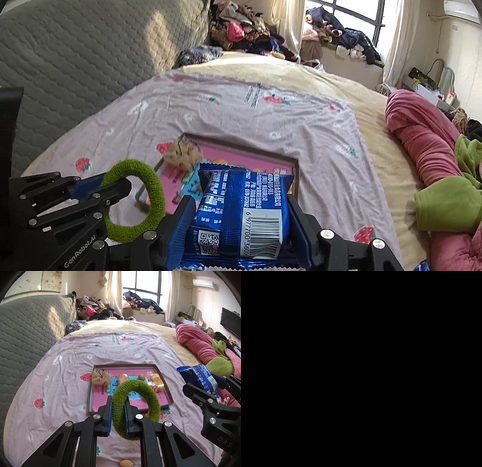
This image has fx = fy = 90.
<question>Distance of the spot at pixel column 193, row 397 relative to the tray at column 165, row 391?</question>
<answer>29.0 centimeters</answer>
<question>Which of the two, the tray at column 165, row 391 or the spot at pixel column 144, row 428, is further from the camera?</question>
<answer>The tray at column 165, row 391</answer>
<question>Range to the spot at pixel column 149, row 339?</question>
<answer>74.7 centimeters</answer>
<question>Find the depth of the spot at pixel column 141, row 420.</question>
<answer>7.3 centimeters</answer>
